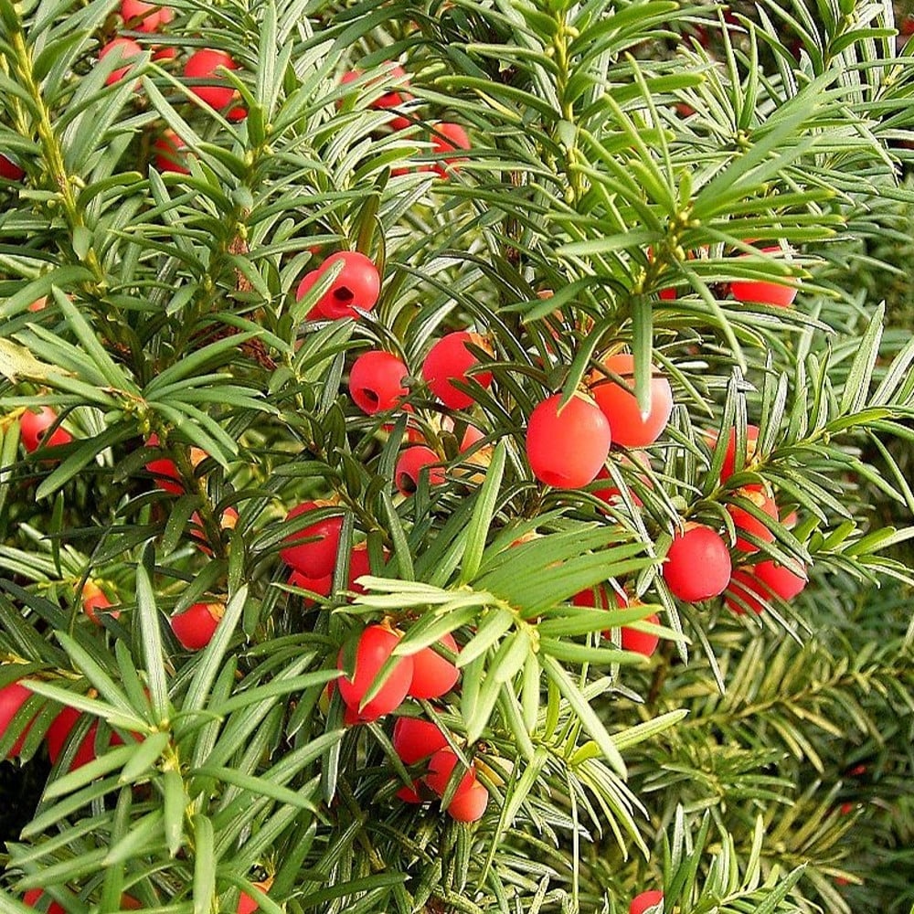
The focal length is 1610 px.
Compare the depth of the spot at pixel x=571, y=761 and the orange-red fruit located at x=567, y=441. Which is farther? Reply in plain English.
The farther one is the spot at pixel x=571, y=761.
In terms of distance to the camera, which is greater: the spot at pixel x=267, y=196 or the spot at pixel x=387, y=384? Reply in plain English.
The spot at pixel x=387, y=384 is the more distant one.
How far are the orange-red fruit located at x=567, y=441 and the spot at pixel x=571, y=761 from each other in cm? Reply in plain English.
Estimated: 5.7 centimetres.
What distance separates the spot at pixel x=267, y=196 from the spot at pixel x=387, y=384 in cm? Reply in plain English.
About 4.3 centimetres.
